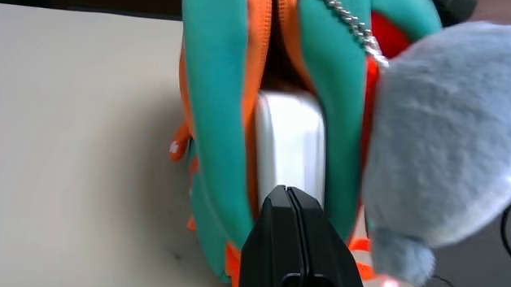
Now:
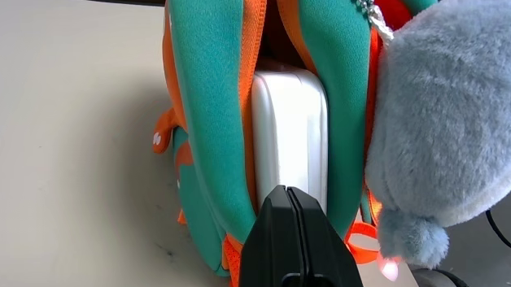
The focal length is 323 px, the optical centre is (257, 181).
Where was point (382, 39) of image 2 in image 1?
[378, 67]
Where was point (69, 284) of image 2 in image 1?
[82, 280]
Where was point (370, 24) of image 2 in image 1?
[366, 53]
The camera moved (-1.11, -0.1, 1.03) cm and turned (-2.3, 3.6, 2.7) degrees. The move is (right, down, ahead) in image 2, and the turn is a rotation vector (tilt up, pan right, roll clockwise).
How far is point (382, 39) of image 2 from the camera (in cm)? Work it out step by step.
Same point in image 1: (378, 67)
Lens distortion: small
With the camera's turn undone = (378, 67) rotated by (2.3, -3.6, -2.7) degrees = (351, 50)
Parallax in x = 351 - 382 = -31 px
Pixels from centre = 351 - 257 = 94 px
Depth = (focal length * move right - pixels from centre * move ahead) / parallax = (323 * (-1.11) - 94 * 1.03) / (-31) = (-358.53 - 96.82) / (-31) = -455.35 / (-31) = 14.7 cm
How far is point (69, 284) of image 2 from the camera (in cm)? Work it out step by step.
Same point in image 1: (82, 280)
Lens distortion: small
With the camera's turn undone = (82, 280) rotated by (2.3, -3.6, -2.7) degrees = (62, 278)
Parallax in x = 62 - 69 = -7 px, too small to triangulate
Depth by eye ~ 24.0 cm
